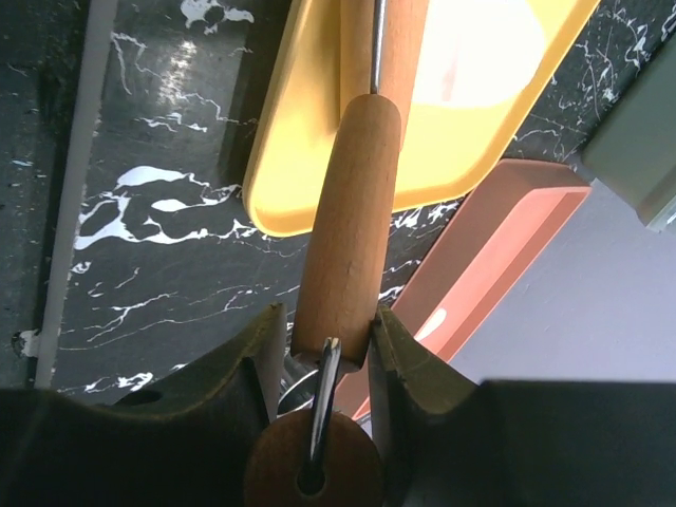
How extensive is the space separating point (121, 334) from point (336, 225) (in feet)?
0.493

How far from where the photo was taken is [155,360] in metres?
0.265

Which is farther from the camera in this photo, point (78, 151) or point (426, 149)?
point (426, 149)

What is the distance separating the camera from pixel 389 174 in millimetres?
154

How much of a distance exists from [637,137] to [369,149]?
44.3cm

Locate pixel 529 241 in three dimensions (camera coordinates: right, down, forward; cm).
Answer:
(24.5, -1.5, 57.8)

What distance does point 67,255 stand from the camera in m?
0.181

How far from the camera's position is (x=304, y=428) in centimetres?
9.0

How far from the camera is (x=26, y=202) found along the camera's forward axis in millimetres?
166

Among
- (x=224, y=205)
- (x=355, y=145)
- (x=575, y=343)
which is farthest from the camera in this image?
(x=575, y=343)

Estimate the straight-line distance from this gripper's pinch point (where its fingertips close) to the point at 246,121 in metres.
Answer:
0.090

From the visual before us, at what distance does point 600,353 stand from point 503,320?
0.160m

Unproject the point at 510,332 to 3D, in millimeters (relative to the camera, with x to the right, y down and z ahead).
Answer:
(304, 139, 796)

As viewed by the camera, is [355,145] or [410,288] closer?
[355,145]

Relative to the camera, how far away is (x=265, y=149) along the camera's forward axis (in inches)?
7.28

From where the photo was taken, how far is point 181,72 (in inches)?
6.17

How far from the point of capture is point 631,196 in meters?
0.475

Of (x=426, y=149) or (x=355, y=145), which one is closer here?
(x=355, y=145)

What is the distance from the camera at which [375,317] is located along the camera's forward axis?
4.92 inches

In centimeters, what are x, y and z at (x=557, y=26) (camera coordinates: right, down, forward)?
(13.9, -14.4, 28.6)

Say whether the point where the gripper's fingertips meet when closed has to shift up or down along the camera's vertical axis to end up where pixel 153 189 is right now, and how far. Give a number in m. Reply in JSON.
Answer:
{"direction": "up", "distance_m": 0.044}

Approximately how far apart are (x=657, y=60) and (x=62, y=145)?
1.741 feet

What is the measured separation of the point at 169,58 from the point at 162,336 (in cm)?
15.5

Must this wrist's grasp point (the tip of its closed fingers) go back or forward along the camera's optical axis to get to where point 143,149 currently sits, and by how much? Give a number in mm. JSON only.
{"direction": "forward", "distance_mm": 19}

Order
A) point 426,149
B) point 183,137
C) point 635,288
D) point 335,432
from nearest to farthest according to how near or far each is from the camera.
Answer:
point 335,432 → point 183,137 → point 426,149 → point 635,288

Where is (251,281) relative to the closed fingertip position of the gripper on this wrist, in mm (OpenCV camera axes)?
(-46, -3, 123)

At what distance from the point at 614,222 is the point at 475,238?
404 millimetres
